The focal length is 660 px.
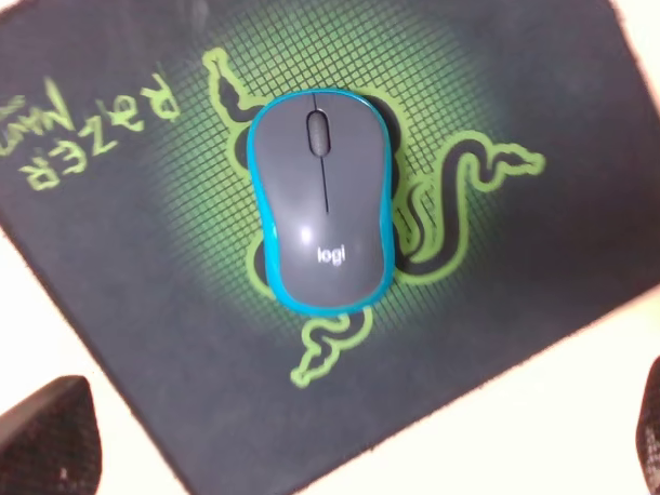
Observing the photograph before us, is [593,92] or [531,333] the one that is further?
[531,333]

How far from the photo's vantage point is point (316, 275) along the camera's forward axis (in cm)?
26.8

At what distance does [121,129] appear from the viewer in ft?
0.933

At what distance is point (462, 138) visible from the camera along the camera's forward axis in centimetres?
29.4

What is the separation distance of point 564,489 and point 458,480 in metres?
0.055

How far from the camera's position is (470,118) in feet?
0.960

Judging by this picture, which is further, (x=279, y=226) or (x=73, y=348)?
(x=73, y=348)

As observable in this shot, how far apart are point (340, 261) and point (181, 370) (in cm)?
10.0

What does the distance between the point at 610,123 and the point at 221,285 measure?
0.191m

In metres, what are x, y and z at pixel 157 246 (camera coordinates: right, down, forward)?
(-0.077, 0.000, 0.296)

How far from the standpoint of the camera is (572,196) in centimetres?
30.3

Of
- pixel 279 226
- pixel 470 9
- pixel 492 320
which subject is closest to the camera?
pixel 279 226

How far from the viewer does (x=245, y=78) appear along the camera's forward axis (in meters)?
0.283

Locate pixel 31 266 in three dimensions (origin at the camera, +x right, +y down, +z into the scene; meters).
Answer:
(-0.132, 0.008, 0.295)

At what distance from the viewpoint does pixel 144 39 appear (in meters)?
0.278

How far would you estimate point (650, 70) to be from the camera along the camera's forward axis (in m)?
0.295

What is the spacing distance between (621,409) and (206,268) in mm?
214

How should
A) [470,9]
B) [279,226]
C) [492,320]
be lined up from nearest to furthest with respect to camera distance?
[279,226], [470,9], [492,320]

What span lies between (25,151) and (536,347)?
0.248 metres

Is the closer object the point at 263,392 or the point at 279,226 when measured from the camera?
the point at 279,226

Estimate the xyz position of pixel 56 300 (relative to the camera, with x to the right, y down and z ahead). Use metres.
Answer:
(-0.123, 0.024, 0.299)

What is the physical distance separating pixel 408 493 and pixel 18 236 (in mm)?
220

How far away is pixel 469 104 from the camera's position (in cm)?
29.2
